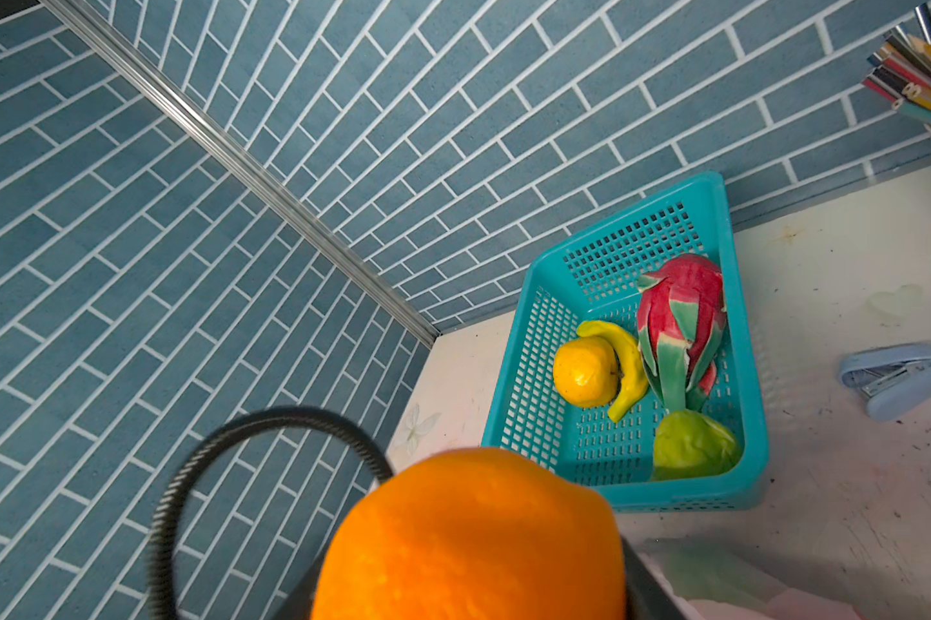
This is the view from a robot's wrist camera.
Input: Facing the camera, which way do I nudge the orange at (x=472, y=576) so it gets nearer the dragon fruit at (x=683, y=313), my right or left?
Output: left
Input: If fog creeps into the image from the bottom edge, which of the dragon fruit at (x=683, y=313) or the orange at (x=472, y=576) is swallowed first?
Output: the orange
Input: After a vertical cut through the gripper's center, which piece, left or right, should I keep to hold on to the green fruit at (x=695, y=445)?
Output: right
Input: When shrinking the frame from the right edge only, which survives the crop longest, the green fruit at (x=695, y=445) or the orange at (x=472, y=576)?
Output: the orange
